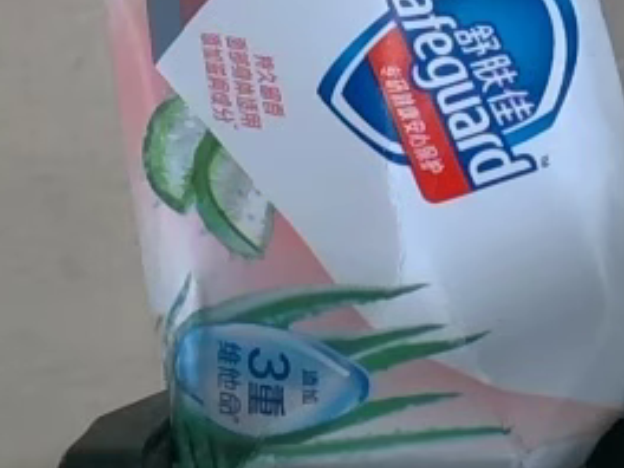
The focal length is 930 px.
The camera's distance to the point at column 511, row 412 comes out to 3 inches.
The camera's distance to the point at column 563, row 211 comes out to 4 inches.
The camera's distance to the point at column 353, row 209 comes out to 4 inches.
